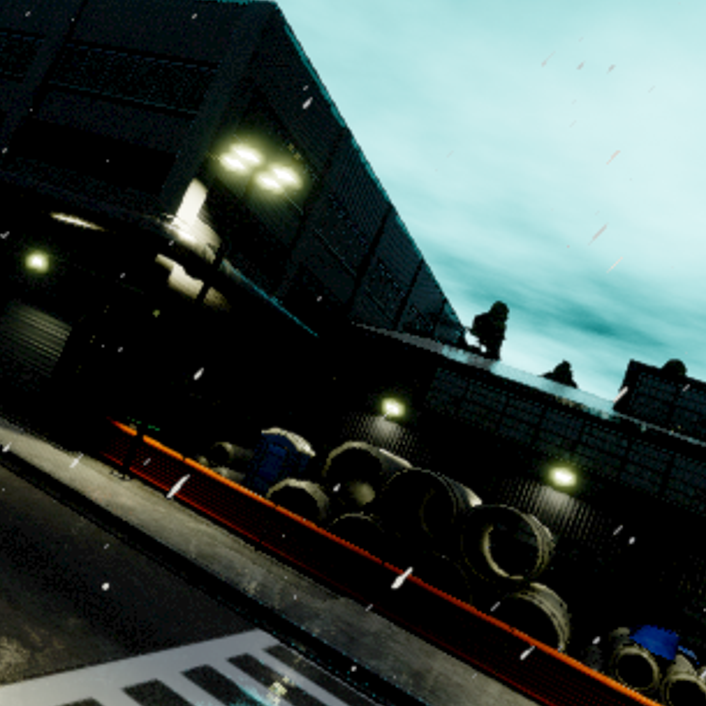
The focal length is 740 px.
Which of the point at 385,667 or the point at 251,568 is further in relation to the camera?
the point at 251,568

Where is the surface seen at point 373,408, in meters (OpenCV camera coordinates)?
(0.49, 1.98, 28.67)

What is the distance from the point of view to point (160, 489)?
20.4m

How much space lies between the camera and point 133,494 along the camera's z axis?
1818 centimetres

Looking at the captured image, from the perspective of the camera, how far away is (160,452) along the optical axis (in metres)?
20.7

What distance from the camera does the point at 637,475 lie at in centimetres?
2615

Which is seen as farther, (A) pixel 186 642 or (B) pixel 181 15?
(B) pixel 181 15

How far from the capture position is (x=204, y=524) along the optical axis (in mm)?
19676

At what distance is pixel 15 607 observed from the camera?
9010 mm

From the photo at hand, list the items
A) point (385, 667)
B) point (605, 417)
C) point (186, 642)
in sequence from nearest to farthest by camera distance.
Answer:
point (186, 642)
point (385, 667)
point (605, 417)

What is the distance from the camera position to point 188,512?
66.2 feet

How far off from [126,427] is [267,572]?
7.01m

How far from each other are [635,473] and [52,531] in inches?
762

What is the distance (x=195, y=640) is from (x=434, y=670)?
6.06 meters

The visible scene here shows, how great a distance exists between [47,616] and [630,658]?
20429 millimetres

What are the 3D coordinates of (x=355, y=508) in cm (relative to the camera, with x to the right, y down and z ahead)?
(-17, 440, 2227)

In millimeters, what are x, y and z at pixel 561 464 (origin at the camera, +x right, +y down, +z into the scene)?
(6484, 3518, 26629)

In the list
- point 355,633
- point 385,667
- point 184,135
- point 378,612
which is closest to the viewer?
point 385,667

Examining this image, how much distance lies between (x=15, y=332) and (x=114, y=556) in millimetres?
12560

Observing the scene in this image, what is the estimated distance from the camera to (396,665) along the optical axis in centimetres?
1449

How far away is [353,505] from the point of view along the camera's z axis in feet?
76.9

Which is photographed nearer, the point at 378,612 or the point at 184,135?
the point at 378,612

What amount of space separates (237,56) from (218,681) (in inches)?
722
